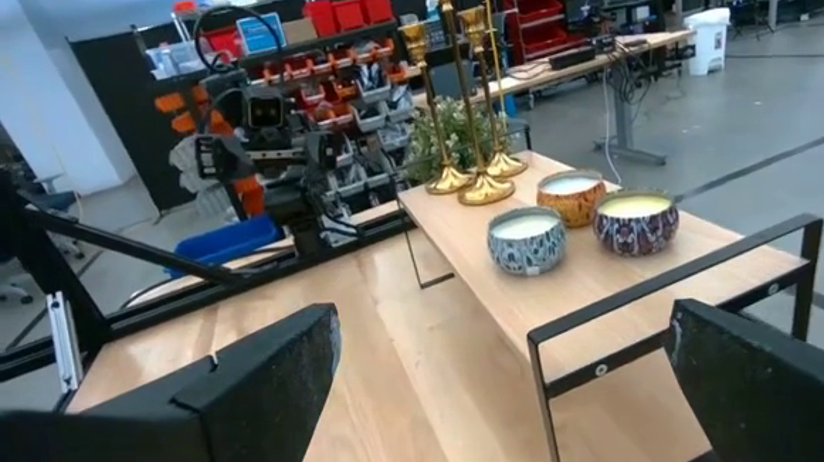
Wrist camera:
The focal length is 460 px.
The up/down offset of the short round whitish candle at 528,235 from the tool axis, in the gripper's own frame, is 2.5 inches down.
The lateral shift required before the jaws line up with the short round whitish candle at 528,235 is 1.6 inches to the right.
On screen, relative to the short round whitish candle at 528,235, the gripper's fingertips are lower.
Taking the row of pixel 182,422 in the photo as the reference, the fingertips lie above it.
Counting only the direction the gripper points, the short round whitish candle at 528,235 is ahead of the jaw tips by 8.9 inches.
